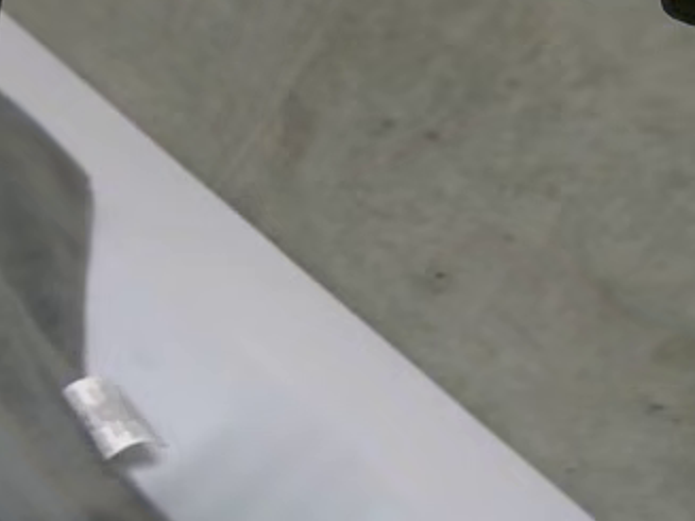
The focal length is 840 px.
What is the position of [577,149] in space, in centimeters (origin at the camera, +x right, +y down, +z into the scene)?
(18.0, -8.7, 65.3)

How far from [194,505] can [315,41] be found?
0.42 metres

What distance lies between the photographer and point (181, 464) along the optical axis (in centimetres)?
46.5

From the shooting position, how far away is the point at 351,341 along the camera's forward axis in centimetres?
70.2

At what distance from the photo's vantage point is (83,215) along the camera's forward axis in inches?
23.87

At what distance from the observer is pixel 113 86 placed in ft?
2.60

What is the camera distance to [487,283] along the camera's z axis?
0.70 metres

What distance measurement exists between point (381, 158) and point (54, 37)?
354 millimetres

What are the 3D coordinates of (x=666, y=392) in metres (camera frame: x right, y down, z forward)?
(0.252, 0.103, 0.667)

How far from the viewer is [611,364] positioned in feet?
2.23

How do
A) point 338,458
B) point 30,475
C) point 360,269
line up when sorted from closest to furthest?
point 30,475 → point 338,458 → point 360,269

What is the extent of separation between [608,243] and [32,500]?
0.46 metres

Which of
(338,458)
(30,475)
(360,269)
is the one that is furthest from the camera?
(360,269)

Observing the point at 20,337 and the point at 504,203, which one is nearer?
the point at 20,337

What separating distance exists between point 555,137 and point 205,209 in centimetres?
30.5

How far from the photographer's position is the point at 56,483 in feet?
1.27

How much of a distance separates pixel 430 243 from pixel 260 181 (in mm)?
165

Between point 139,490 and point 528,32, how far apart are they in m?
0.44

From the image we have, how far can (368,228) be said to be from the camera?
729mm

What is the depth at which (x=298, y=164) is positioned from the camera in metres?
0.74

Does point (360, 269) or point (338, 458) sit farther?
point (360, 269)

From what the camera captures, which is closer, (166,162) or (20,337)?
(20,337)

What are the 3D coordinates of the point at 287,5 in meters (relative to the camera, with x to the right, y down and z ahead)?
(-0.051, -0.221, 0.713)
